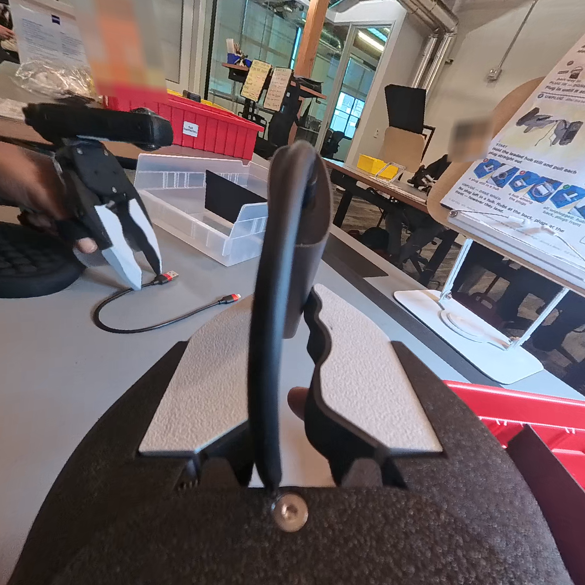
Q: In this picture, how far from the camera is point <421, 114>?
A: Around 182cm.
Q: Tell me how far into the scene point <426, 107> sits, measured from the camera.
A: Around 474cm.
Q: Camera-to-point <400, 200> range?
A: Around 192cm.
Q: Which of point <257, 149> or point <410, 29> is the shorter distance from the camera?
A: Point <257, 149>.
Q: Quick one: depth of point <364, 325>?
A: Around 10cm.
